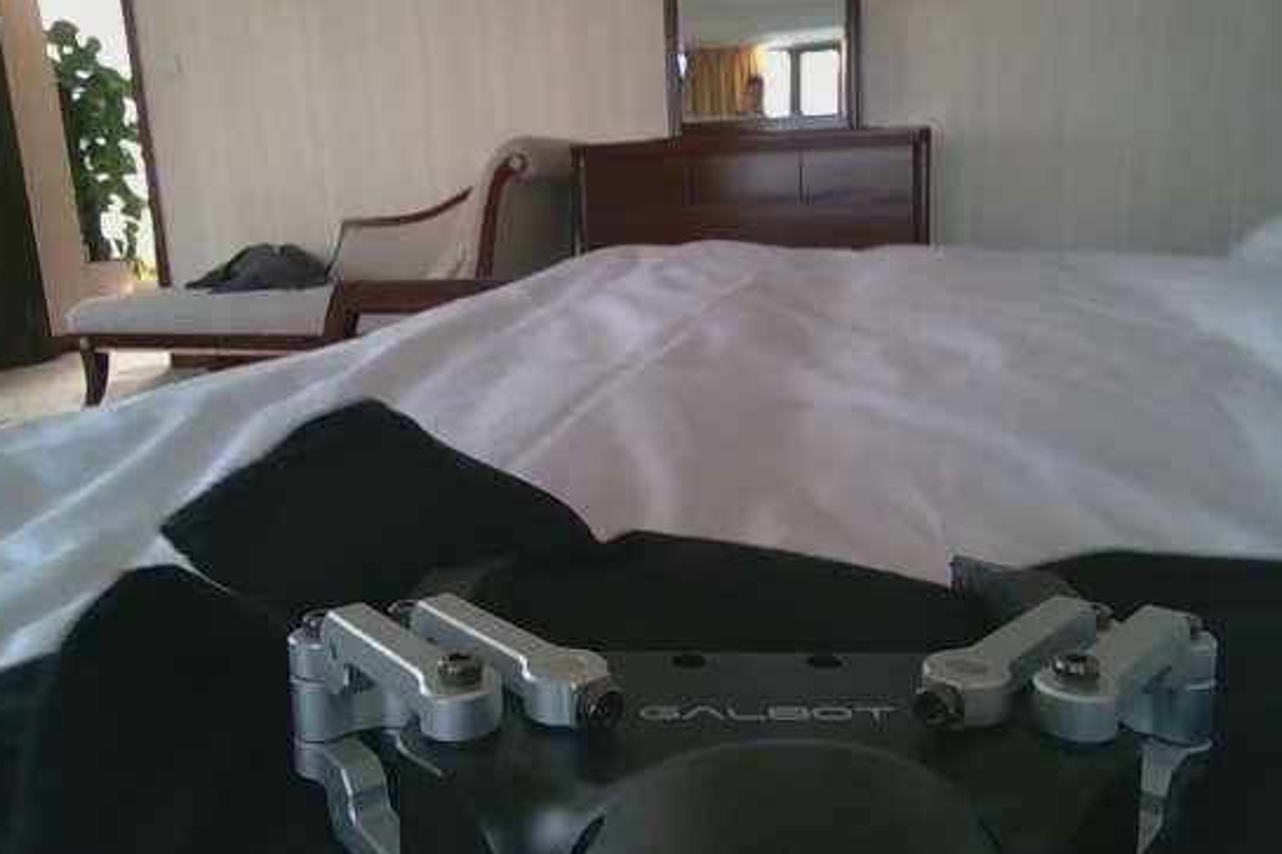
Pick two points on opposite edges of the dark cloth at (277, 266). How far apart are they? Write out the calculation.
Real size ≈ 43.5 cm
Opposite edges: (209, 271), (322, 264)
Size in the image = √((322 − 209)² + (271 − 264)²) = 113 px
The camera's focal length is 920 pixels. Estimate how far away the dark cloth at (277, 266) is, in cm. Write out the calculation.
Distance = focal length × real size ÷ size in the image = 920 × 43.5 ÷ 113 = 354.2 cm
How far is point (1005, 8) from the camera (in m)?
3.15
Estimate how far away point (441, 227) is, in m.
3.65
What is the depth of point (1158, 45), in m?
3.06
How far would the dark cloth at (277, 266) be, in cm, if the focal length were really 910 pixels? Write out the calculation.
Distance = focal length × real size ÷ size in the image = 910 × 43.5 ÷ 113 = 350.3 cm
